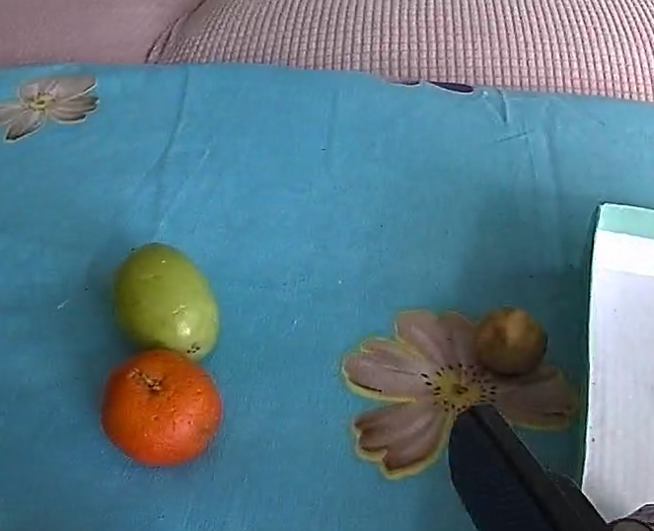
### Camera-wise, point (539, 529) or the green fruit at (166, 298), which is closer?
point (539, 529)

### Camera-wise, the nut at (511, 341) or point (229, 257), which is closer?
nut at (511, 341)

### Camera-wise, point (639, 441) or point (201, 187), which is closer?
point (639, 441)

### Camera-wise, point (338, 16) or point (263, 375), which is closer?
point (263, 375)

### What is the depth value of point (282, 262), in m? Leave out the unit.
0.256

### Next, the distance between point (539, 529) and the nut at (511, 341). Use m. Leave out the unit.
0.130

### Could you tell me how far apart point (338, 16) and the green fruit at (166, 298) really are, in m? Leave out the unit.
0.315

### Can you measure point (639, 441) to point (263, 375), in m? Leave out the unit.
0.139

